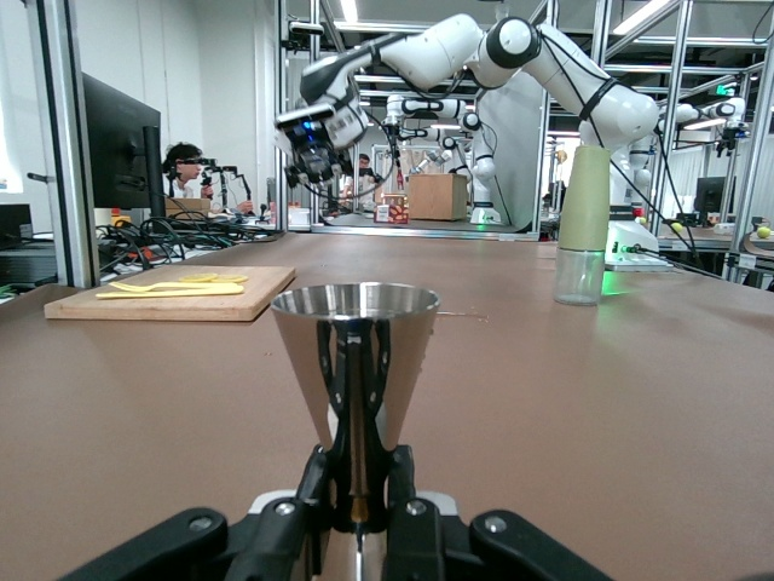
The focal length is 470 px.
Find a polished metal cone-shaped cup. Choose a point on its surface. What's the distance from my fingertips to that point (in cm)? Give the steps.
Where the fingertips would meet: pixel (361, 472), depth ≈ 16.4 cm
Polished metal cone-shaped cup: pixel (356, 338), depth ≈ 11.9 cm
Ahead = object depth − fingertip depth = 11.9 − 16.4 = -4.5 cm
Right of the fingertips ≈ 0.2 cm
Down from the fingertips ≈ -5.1 cm
Total distance = √(ahead² + right² + down²) = √((-4.5)² + 0.2² + (-5.1)²) = 6.8 cm
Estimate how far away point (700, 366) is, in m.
0.45
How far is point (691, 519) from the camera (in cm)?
22.8
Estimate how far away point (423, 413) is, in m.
0.34
